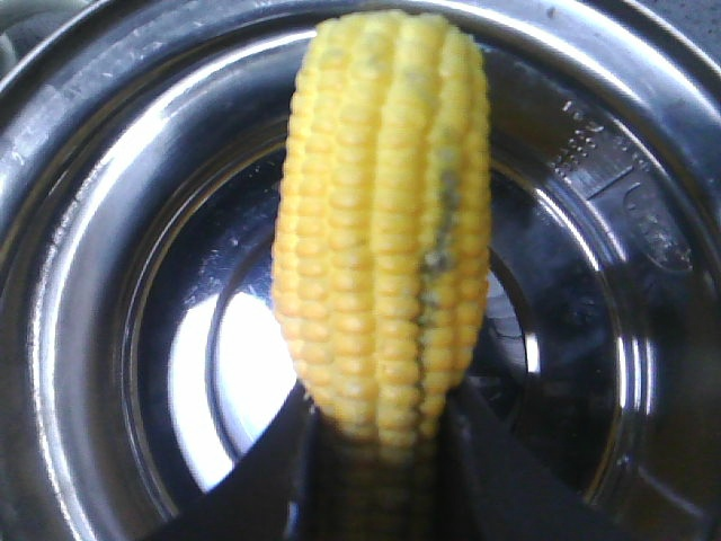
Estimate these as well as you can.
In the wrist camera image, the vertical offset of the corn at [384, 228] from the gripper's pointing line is 4.3 cm up.
